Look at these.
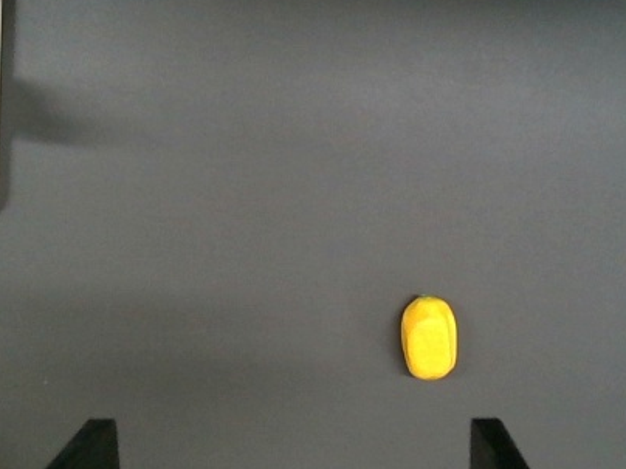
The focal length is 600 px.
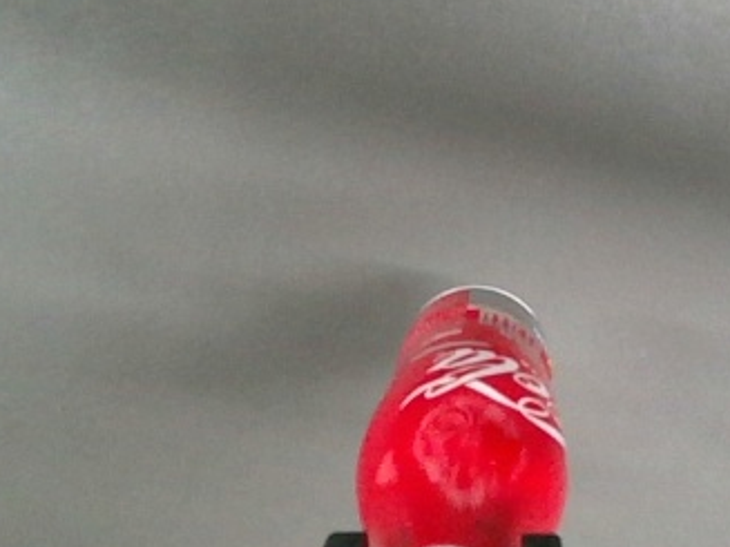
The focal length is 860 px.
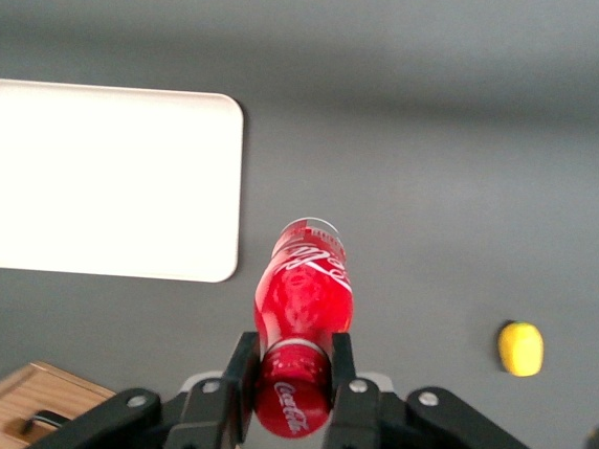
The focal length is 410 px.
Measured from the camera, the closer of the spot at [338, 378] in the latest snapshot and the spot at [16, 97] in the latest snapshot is the spot at [338, 378] in the latest snapshot.
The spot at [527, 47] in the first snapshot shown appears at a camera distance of 54.3 cm.
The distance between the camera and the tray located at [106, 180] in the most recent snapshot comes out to 58.0 cm.
